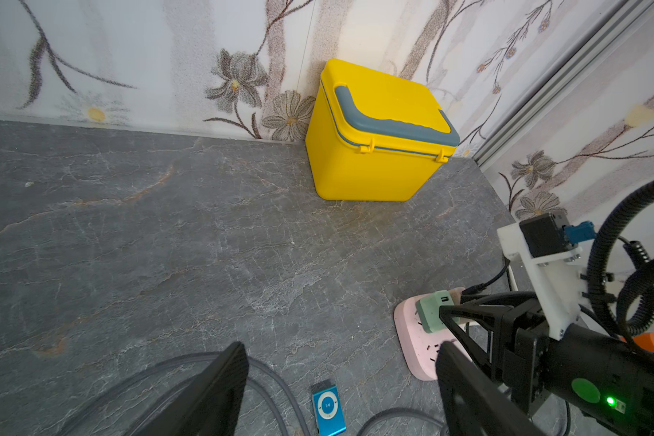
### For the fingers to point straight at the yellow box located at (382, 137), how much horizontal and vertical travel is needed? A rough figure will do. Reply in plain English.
The planar move that aligns the end effector with the yellow box is 6cm to the right and 3cm up.

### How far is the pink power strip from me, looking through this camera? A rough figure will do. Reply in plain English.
The estimated depth of the pink power strip from the camera is 32cm.

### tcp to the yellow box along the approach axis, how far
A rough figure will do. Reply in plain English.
In the gripper's forward direction, the gap from the tips to the yellow box measures 28cm.

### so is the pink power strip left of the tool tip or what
no

